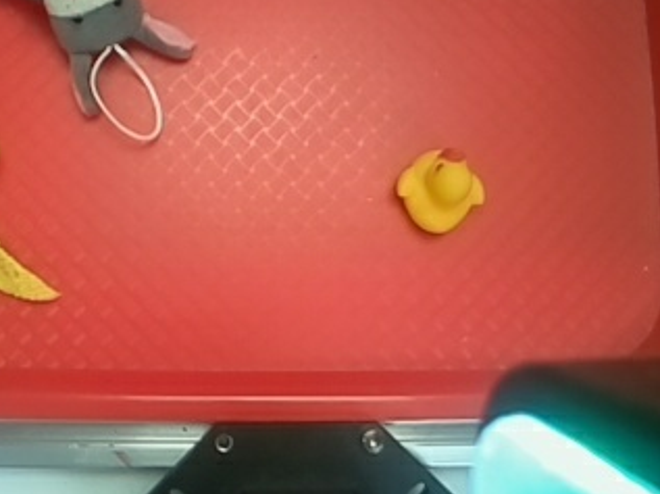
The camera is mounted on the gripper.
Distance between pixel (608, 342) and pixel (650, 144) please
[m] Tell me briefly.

Measured point to point, pixel (608, 342) and pixel (650, 144) are 0.091 m apart.

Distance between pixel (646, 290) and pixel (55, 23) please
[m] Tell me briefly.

Measured point to point, pixel (646, 290) and pixel (55, 23) are 0.276 m apart.

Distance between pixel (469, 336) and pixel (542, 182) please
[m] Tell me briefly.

Measured point to point, pixel (469, 336) and pixel (542, 182) are 0.075 m apart.

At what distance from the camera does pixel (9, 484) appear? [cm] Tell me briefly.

From where the picture was taken, pixel (9, 484) is about 27.7 cm away.

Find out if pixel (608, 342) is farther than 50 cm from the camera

No

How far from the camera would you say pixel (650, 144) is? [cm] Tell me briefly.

Pixel (650, 144) sits 32.3 cm from the camera.

